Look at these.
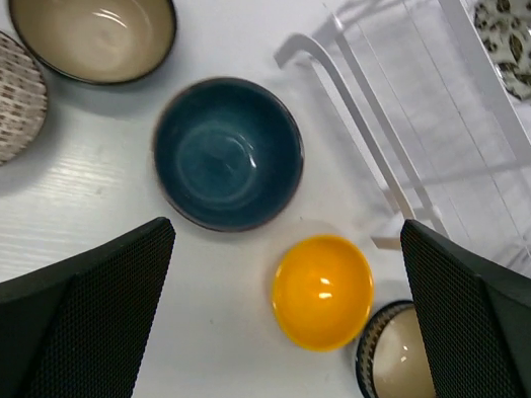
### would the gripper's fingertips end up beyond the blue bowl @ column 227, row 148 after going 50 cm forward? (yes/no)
yes

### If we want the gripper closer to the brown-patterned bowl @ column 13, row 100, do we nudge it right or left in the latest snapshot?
left

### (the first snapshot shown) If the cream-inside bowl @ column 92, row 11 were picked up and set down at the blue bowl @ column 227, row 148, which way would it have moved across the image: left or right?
right

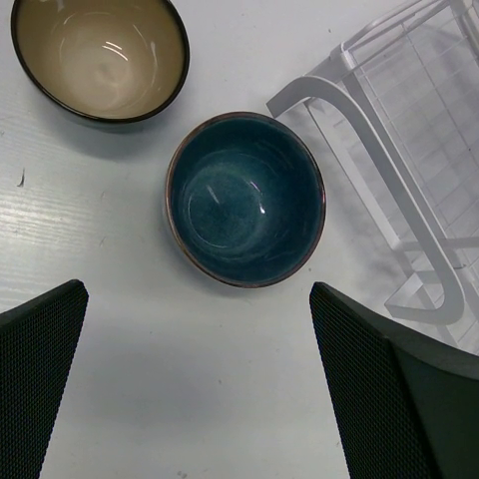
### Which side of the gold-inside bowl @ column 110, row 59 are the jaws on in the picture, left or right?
right

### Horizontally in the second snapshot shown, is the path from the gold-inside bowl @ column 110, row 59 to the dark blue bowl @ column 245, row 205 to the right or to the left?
right

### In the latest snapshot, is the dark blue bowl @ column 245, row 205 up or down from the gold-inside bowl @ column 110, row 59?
down

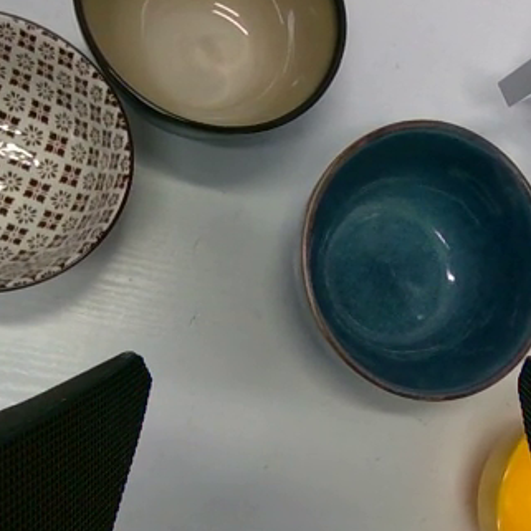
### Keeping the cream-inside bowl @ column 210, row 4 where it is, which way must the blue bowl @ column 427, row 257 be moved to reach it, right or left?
left

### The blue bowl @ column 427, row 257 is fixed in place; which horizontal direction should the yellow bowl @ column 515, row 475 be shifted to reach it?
left

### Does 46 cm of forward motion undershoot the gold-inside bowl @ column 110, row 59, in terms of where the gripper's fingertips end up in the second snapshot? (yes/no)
no

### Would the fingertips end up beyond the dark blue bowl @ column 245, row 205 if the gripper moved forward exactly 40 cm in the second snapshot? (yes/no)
yes

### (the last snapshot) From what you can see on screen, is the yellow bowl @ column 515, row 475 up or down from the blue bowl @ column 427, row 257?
down

